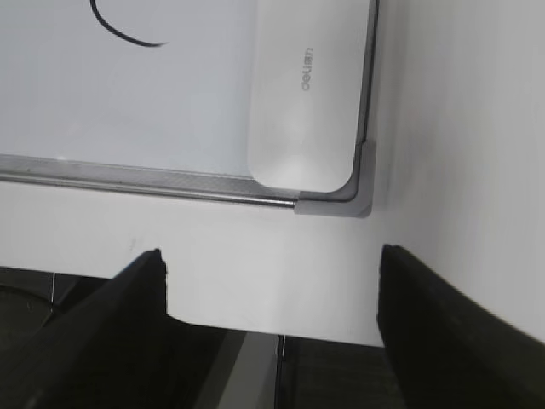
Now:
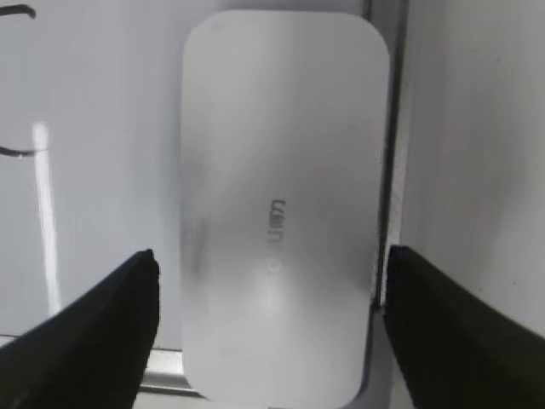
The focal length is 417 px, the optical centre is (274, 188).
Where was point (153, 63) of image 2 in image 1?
out of view
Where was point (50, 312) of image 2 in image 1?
[152, 156]
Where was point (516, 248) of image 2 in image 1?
[452, 116]
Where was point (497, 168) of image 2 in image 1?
[440, 65]
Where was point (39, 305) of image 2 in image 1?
[145, 151]
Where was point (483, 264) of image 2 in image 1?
[432, 127]
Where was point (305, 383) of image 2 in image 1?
[319, 173]
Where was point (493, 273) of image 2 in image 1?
[438, 132]
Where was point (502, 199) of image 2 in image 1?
[443, 84]
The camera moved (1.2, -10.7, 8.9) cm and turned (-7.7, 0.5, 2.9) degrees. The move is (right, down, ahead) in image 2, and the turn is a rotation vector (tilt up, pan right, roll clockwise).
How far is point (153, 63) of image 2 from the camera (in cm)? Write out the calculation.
Match in image 1: out of view, so can't triangulate
Depth ≈ 15.8 cm
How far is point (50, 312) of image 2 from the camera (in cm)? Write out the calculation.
Match in image 1: (152, 156)
Lens distortion: small
Corrected for the turn = (152, 156) rotated by (7.7, -0.5, -2.9) degrees = (143, 105)
Shift in y = 105 - 312 = -207 px
Pixels from centre = 105 - 188 = -83 px
Depth = (focal length * move down - pixels from centre * move ahead) / shift = (417 * (-10.7) - (-83) * 8.9) / (-207) = (-4461.9 - (-738.7)) / (-207) = -3723.2 / (-207) = 18.0 cm
